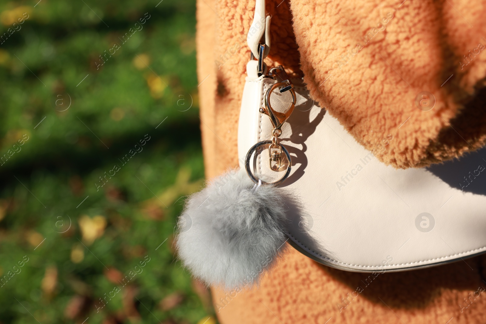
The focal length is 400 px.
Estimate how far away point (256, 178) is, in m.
0.270
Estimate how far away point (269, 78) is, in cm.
26.7
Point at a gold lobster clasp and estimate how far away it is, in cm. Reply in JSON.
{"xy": [277, 114], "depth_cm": 26.6}
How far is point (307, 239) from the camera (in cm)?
27.5
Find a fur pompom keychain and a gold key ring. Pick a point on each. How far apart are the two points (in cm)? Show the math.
Fur pompom keychain: pixel (240, 211), depth ≈ 25.1 cm
Gold key ring: pixel (249, 158), depth ≈ 26.7 cm
Difference across the image ≈ 3.5 cm
Depth difference = 26.7 − 25.1 = 1.6 cm
Total distance = √(difference across the image² + depth difference²) = √(3.5² + 1.6²) = 3.8 cm
